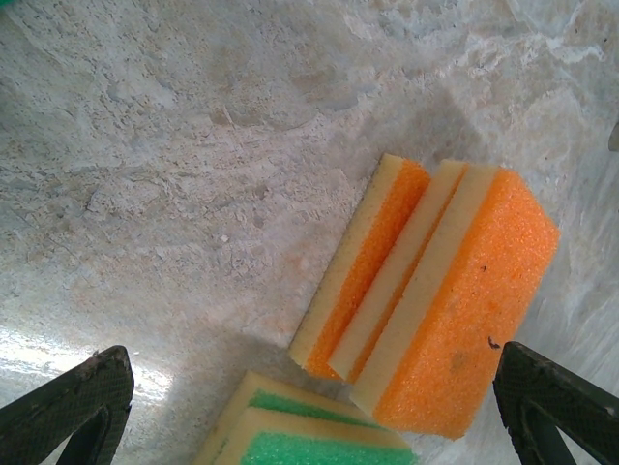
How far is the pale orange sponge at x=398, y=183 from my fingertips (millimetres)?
Distance is 114 millimetres.
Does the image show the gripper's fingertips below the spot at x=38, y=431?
No.
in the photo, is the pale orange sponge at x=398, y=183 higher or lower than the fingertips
The pale orange sponge at x=398, y=183 is higher in the photo.
